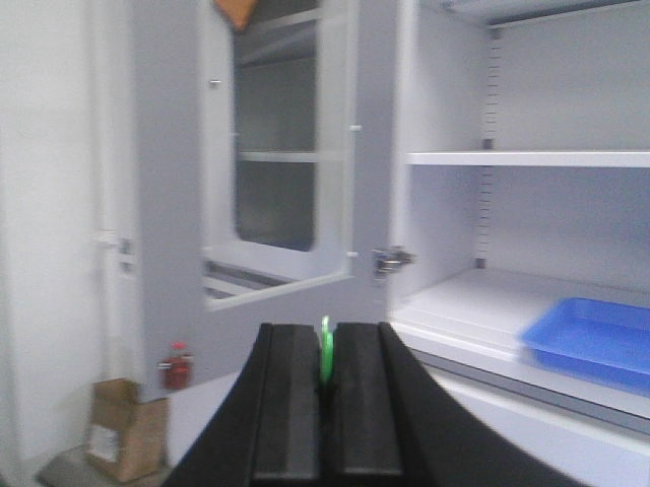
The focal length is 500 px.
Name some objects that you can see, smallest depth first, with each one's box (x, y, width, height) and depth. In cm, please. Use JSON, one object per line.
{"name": "red bottle", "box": [158, 341, 35, 49], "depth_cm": 55.1}
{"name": "white metal cabinet", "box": [432, 371, 218, 116], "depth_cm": 63.1}
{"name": "white metal cabinet", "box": [390, 2, 260, 417], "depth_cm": 72.6}
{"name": "blue plastic tray", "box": [521, 298, 129, 94], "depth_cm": 74.1}

